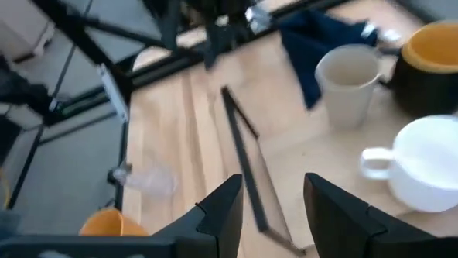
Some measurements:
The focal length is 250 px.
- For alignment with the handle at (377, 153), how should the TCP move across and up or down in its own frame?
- right by 5.5in / down by 2.4in
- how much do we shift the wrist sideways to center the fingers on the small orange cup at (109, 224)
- left by 9.1in
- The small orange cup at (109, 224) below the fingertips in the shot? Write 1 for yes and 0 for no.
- 1
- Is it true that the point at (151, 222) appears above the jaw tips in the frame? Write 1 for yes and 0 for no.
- 0
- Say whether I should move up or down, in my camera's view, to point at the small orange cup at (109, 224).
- down
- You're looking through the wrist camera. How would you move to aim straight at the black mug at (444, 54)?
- right by 9.9in / up by 1.9in
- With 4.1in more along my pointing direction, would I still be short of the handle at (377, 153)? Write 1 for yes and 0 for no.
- 1
